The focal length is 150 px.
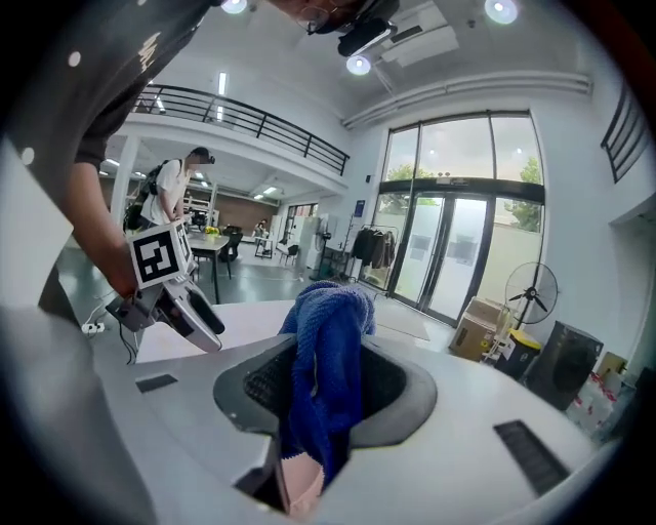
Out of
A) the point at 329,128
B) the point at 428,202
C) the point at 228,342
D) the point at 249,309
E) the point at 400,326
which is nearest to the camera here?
the point at 228,342

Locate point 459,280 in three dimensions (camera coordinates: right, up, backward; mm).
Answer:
(2319, -373, -2211)

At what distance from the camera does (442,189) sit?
2.448 metres

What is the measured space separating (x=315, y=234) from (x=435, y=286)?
3.274m

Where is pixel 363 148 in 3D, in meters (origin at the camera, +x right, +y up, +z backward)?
(1.030, 3.143, -3.785)

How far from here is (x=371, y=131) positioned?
3.562 metres

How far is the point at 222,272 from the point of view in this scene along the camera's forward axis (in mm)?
2283

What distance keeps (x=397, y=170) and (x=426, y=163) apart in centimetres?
74.9

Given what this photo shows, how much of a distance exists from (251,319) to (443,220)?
10.918 ft

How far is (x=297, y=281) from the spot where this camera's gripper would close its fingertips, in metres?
2.780

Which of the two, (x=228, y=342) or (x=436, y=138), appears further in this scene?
(x=436, y=138)

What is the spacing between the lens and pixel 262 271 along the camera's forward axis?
9.248ft

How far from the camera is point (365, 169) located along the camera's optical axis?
12.112ft

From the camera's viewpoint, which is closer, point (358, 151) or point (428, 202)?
point (428, 202)

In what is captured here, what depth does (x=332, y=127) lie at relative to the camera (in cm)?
355.5

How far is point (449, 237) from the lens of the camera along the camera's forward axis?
240.1 cm

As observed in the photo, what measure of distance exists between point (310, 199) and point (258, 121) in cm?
291.9

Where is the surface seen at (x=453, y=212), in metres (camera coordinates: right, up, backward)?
(2.345, 0.859, -2.341)

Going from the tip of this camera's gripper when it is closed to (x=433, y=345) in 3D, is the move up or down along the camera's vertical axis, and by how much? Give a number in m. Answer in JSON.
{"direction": "down", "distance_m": 1.093}

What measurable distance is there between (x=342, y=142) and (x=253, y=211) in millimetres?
3790

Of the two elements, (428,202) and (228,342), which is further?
(428,202)

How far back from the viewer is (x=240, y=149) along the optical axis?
2640 mm

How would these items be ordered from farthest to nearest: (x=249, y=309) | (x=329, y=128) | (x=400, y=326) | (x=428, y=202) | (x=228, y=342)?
1. (x=329, y=128)
2. (x=428, y=202)
3. (x=400, y=326)
4. (x=249, y=309)
5. (x=228, y=342)

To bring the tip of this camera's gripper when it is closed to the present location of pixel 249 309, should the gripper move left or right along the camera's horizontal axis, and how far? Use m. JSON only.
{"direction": "left", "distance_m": 0.241}

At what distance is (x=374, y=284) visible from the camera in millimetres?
3630

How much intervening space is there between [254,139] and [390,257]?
376.2cm

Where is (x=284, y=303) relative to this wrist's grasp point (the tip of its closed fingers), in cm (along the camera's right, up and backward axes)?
(-15.0, -11.0, -44.5)
